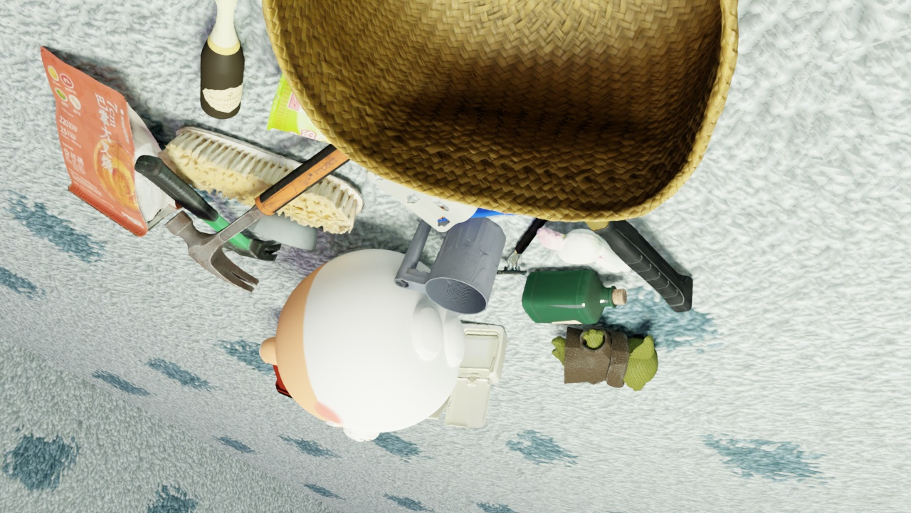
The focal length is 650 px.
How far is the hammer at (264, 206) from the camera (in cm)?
81.2
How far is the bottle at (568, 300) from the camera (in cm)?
86.9
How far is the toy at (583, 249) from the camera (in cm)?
79.0
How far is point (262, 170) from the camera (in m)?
0.840
